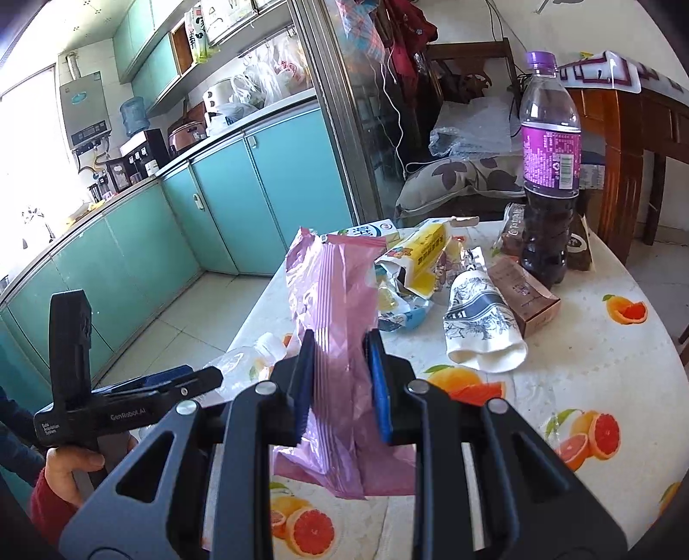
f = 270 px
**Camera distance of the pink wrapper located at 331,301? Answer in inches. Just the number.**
4.6

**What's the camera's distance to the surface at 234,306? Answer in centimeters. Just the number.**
121.8

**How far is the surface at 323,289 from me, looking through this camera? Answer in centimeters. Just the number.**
12.1

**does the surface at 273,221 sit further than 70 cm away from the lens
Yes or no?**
Yes

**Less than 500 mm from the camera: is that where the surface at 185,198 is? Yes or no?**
No

